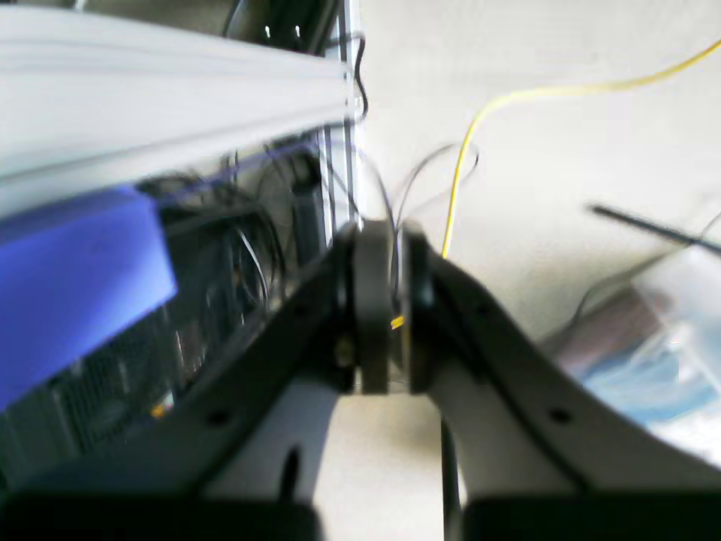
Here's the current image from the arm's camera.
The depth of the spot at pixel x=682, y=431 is 0.50m.
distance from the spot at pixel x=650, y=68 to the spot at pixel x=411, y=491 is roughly 0.93m
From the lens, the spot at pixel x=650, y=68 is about 0.54m away.
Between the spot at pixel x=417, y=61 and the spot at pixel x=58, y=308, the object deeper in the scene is the spot at pixel x=417, y=61.
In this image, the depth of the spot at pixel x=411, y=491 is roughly 0.94m.
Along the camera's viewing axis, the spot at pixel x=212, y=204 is 0.68m out.
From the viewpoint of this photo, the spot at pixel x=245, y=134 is 0.28m away.
